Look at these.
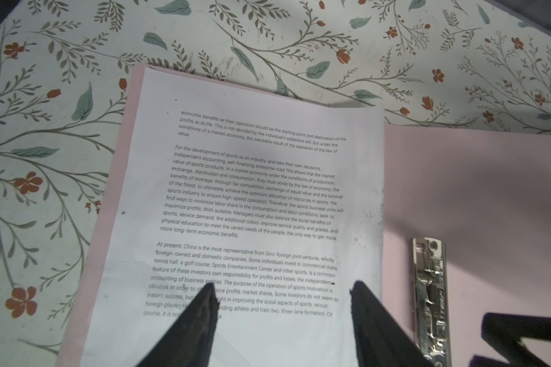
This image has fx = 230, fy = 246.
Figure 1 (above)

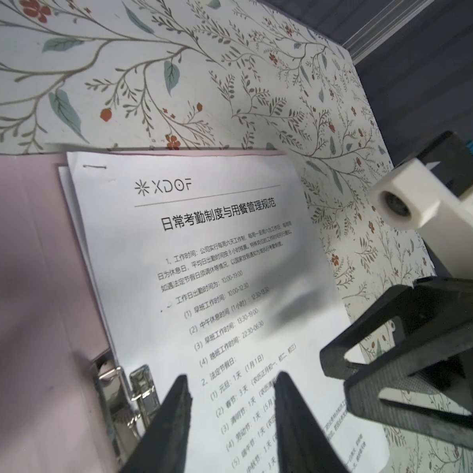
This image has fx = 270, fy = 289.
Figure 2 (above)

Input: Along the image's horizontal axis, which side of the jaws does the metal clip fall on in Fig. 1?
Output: Right.
